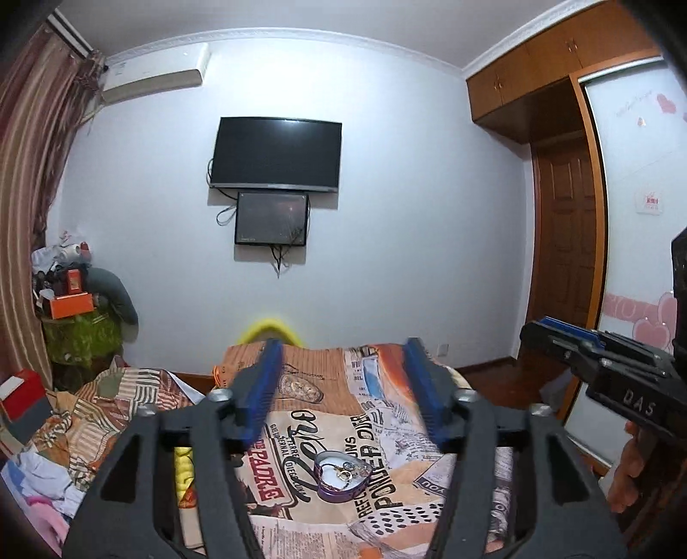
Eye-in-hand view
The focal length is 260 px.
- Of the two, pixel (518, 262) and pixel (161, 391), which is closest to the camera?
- Pixel (161, 391).
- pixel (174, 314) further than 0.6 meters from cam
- Yes.
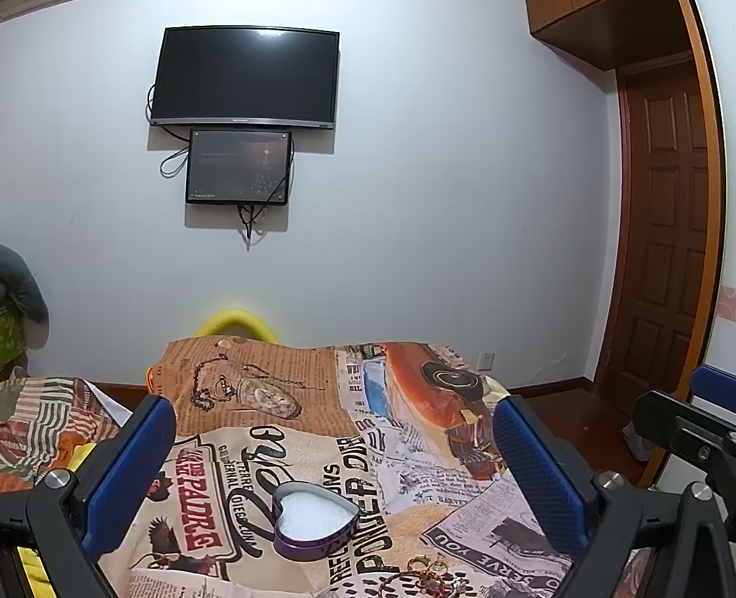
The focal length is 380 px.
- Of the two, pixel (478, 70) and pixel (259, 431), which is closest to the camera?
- Pixel (259, 431).
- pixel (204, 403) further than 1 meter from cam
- No.
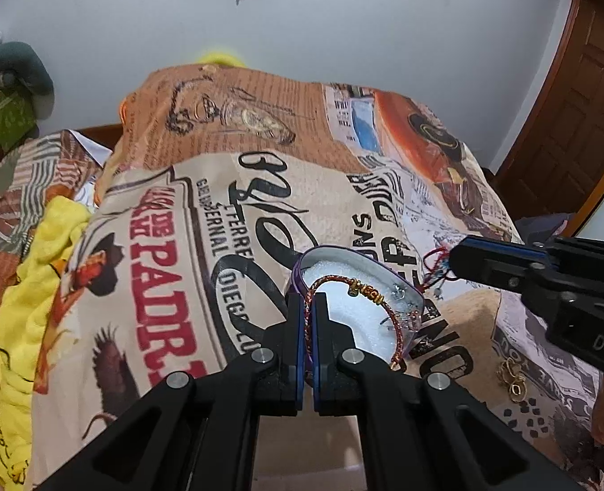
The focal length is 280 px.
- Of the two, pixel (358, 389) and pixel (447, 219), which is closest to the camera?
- Pixel (358, 389).
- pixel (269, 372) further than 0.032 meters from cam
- Yes.
